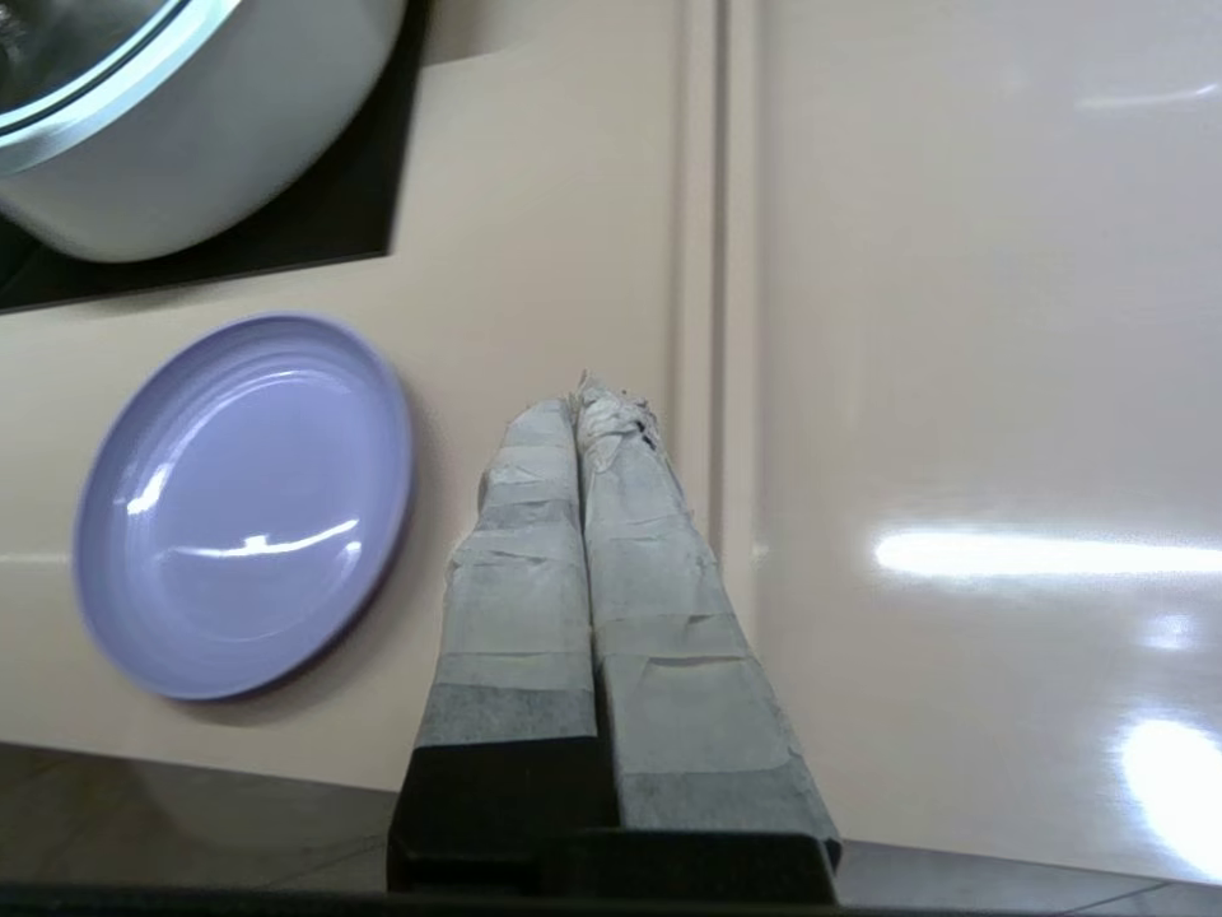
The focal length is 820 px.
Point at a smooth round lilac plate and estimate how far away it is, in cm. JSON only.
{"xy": [252, 473], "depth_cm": 42.0}
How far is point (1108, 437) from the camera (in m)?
0.289
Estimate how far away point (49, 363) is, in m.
0.507
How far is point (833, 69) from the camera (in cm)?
38.0
